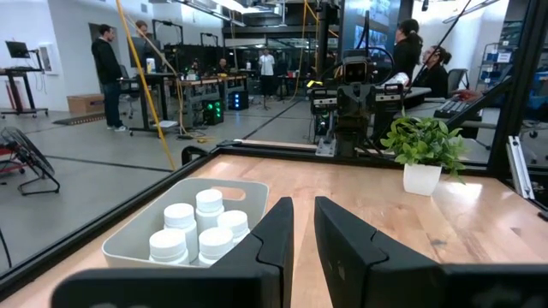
Operator: Which is longer when measured in real life, the white pot at [421, 174] or the round cap at [168, 239]?
A) the white pot
B) the round cap
Robot: A
Operator: Assess: is the white cap at [210, 196] narrow enough for a finger spread of 2 centimeters?
A) Yes
B) No
Robot: B
Operator: With the white pot at [421, 174] as the destination, does the bottle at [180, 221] travel closer to the camera or farther from the camera?
A) closer
B) farther
Robot: B
Operator: In this image, would the bottle be right or left of the white pot at [421, 174]?
A) right
B) left
Robot: B
Operator: Which way should someone move the round cap at [168, 239] so it appears centred left-to-right in the photo, with the camera unchanged?
A) left
B) right
Robot: B
